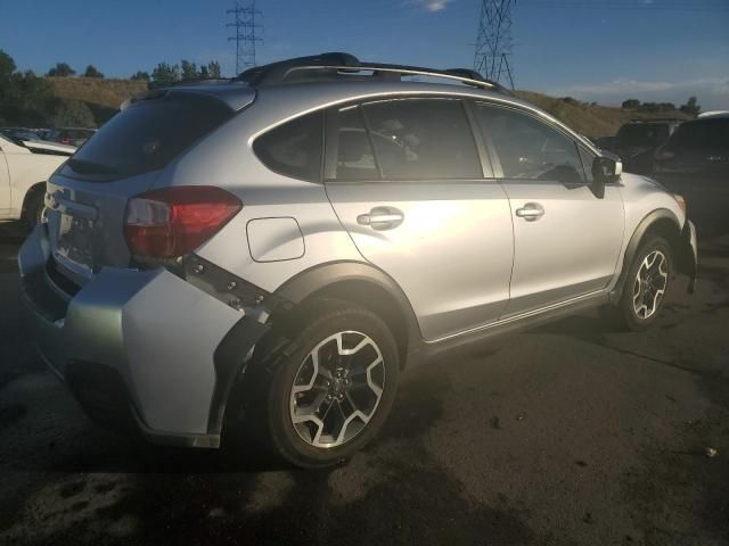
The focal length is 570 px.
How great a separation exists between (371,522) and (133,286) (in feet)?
4.42

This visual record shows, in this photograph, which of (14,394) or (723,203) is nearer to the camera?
(14,394)

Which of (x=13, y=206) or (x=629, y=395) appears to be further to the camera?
(x=13, y=206)

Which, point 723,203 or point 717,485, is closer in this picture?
point 717,485

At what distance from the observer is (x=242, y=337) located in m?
2.32

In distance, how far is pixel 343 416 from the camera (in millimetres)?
2773

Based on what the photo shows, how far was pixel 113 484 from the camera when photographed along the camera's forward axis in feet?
8.39

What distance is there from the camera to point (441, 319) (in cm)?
310

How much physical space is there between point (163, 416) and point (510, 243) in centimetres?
208

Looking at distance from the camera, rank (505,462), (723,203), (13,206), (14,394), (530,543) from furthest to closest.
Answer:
(723,203)
(13,206)
(14,394)
(505,462)
(530,543)

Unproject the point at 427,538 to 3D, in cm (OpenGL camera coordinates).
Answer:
(25, -105, -225)

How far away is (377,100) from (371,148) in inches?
10.4

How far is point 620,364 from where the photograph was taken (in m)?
3.99

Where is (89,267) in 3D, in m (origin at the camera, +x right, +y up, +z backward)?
(-1.19, 0.02, -2.47)

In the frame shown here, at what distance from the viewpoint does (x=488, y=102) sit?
3439 millimetres

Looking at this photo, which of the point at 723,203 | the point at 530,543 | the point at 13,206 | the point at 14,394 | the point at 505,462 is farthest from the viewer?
the point at 723,203

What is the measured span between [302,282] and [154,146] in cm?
90

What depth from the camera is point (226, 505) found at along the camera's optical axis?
2434 mm

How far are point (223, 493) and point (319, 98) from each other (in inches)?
73.0

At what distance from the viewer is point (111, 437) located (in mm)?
2924

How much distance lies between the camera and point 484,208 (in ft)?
10.4

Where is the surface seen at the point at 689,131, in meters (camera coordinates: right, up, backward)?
(5.49, 2.40, -9.63)

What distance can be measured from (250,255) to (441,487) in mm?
1354
